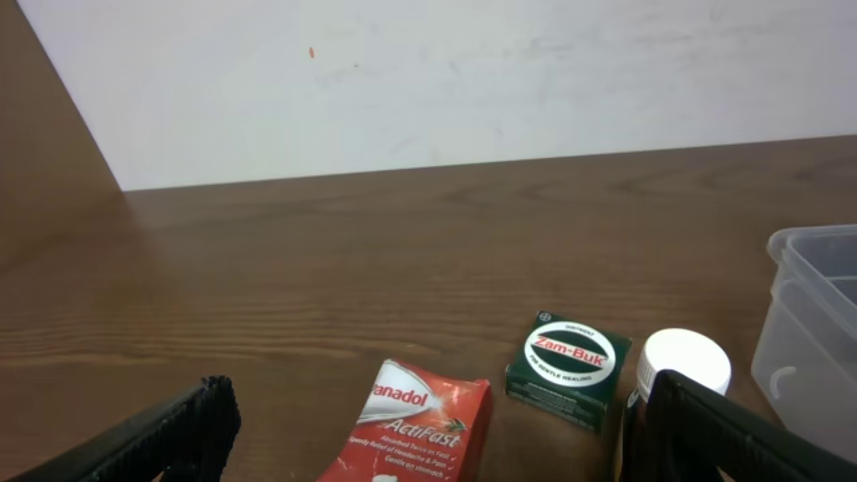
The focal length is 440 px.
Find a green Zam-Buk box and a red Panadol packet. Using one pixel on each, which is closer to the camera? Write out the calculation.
Green Zam-Buk box: at (564, 372), depth ≈ 26.5 cm
Red Panadol packet: at (418, 434), depth ≈ 22.9 cm
Compare the depths: 22.9 < 26.5
Answer: red Panadol packet
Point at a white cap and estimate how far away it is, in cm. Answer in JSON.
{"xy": [679, 350], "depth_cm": 16.7}
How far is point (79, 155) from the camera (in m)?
0.631
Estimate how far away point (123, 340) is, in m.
0.375
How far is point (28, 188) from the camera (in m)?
0.560
